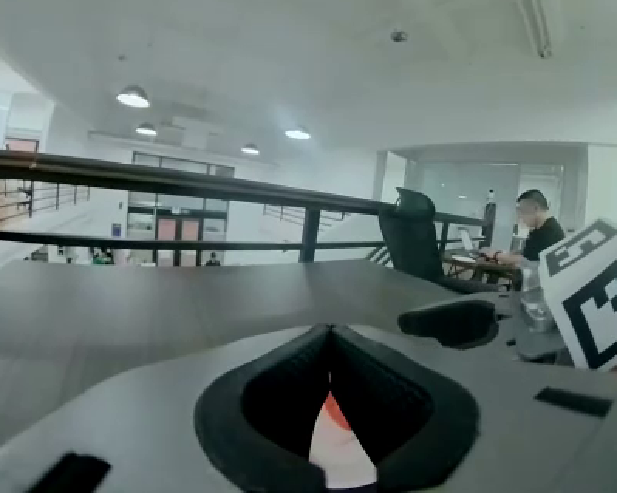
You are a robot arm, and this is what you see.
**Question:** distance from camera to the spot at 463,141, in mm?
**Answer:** about 2868 mm

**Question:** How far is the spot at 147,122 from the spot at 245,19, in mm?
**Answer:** about 3642 mm

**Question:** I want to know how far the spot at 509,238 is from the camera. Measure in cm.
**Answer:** about 376.4 cm

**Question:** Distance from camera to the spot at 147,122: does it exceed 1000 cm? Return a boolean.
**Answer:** false

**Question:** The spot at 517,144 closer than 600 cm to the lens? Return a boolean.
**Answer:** true

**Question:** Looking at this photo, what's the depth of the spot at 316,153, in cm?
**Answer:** about 539.8 cm

